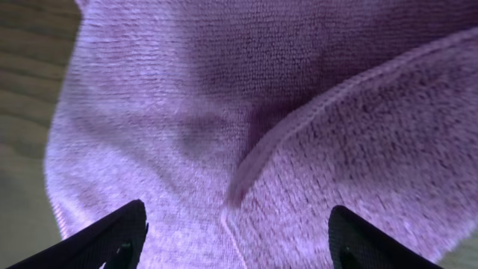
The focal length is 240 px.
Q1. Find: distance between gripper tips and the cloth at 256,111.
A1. About 5.0 centimetres.

